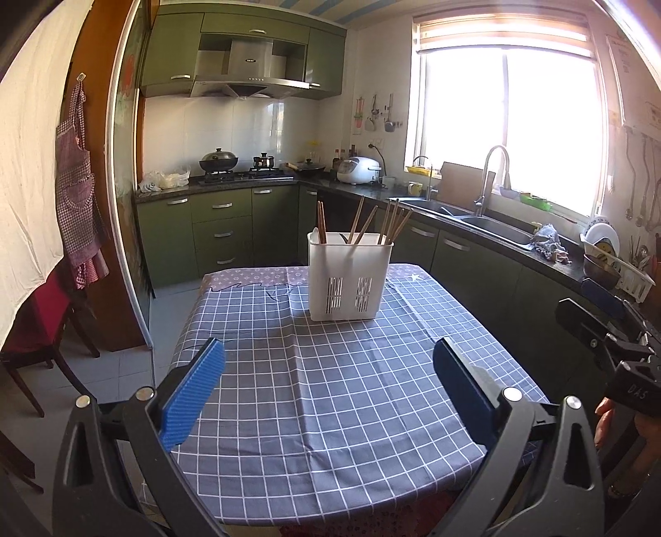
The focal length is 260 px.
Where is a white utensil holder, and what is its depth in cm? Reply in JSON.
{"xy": [345, 274], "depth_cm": 43.3}
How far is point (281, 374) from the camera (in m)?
0.35
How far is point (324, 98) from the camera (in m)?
2.12
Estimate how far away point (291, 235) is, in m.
2.12
